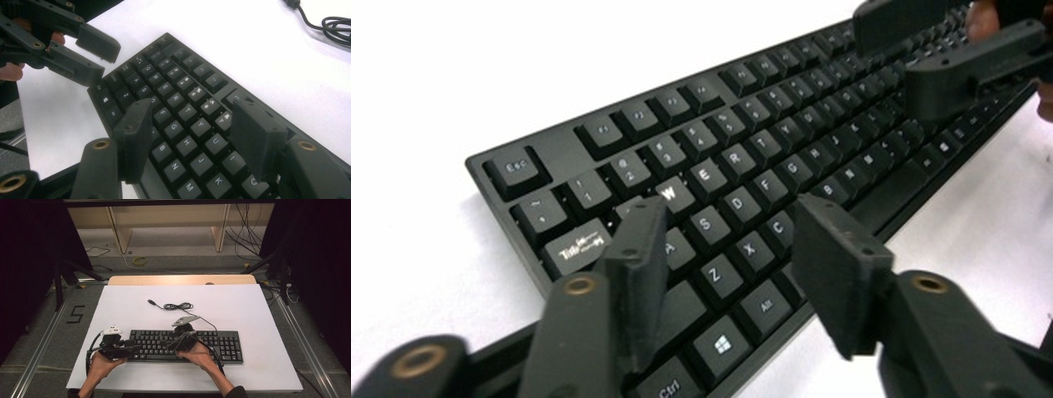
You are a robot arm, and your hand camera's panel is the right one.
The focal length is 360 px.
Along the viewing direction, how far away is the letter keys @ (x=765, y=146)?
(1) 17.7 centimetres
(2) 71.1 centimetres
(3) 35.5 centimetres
(1)

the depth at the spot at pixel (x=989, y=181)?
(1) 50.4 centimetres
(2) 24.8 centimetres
(2)

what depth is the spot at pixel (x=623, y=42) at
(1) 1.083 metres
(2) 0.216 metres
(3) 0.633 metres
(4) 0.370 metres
(2)

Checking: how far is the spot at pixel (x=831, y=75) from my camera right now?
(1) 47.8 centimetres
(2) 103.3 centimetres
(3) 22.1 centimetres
(3)

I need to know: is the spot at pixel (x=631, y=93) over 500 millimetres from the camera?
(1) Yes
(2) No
(2)

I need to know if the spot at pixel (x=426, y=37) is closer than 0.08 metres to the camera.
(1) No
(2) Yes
(1)

